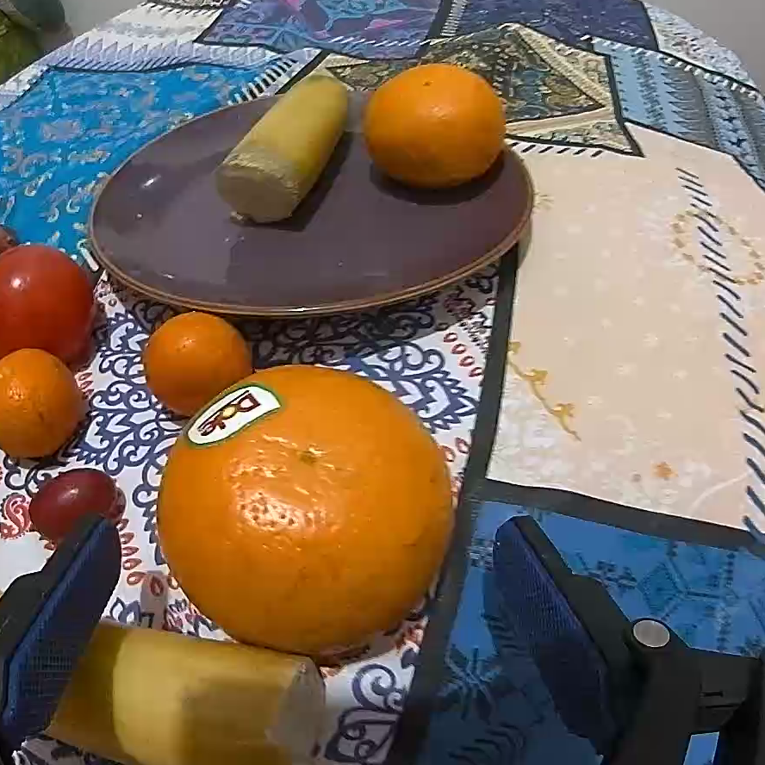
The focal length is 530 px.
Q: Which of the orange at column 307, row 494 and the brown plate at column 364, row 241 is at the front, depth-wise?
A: orange
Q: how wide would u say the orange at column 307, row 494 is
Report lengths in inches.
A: 2.4
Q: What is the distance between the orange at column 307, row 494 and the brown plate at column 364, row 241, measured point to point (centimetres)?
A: 13.5
